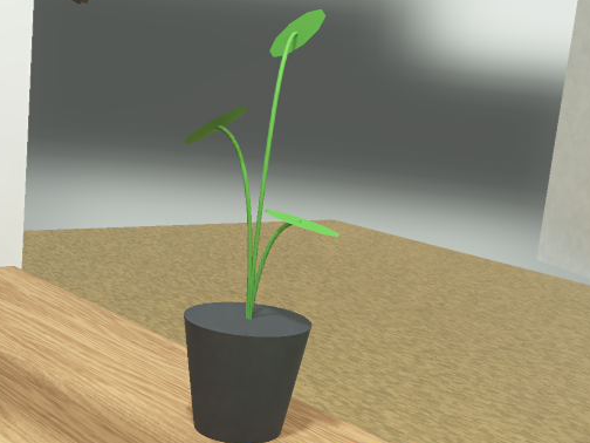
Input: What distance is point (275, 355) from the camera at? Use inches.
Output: The depth is 29.6 in.
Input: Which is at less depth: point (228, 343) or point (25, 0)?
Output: Point (228, 343) is closer to the camera.
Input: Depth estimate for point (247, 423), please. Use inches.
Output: Maybe 30.1 in.
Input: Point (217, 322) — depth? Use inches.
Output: Point (217, 322) sits about 30.3 in away.
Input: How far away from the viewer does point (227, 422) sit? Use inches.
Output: Close to 30.1 in.
